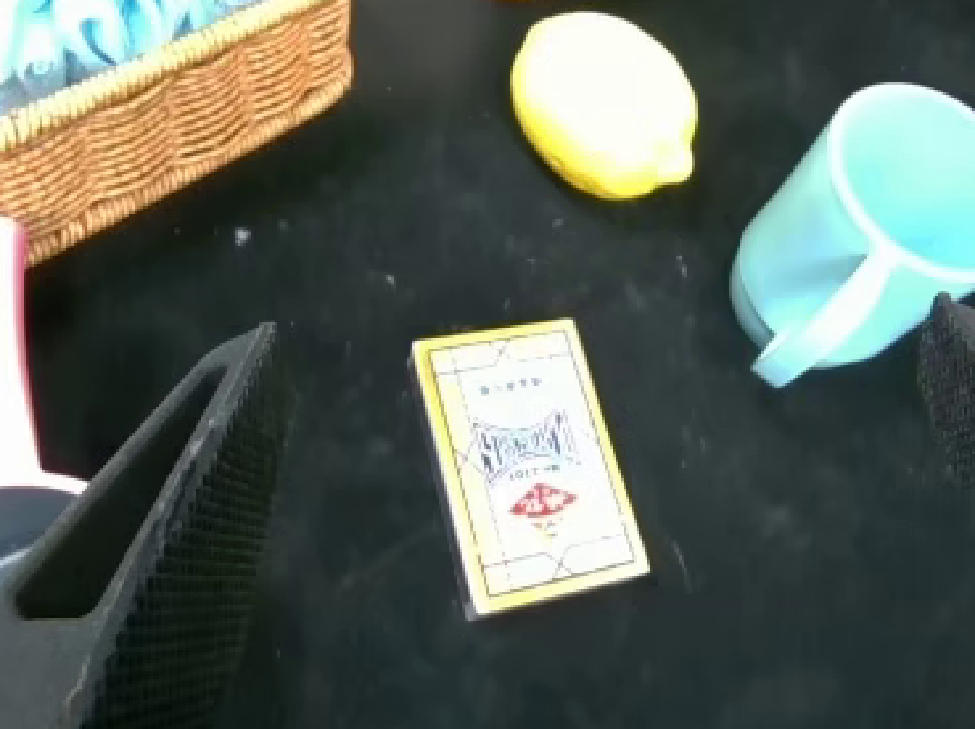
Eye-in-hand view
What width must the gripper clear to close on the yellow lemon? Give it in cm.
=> About 7.2 cm
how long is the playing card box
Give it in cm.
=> About 9.5 cm
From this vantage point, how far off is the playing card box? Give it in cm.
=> About 28.8 cm
